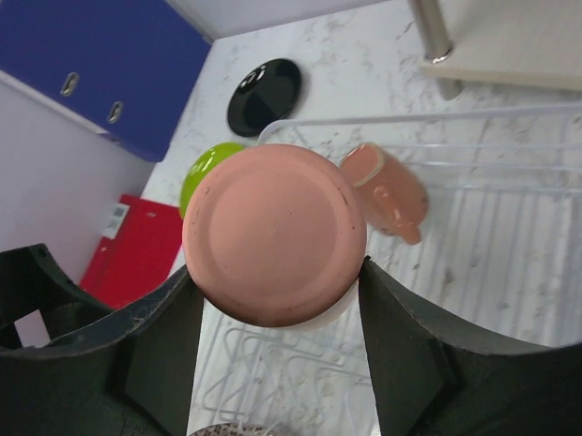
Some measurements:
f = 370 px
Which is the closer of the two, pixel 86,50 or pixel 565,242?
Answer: pixel 565,242
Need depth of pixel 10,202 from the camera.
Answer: 60.6 cm
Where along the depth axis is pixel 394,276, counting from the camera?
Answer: 38.6 cm
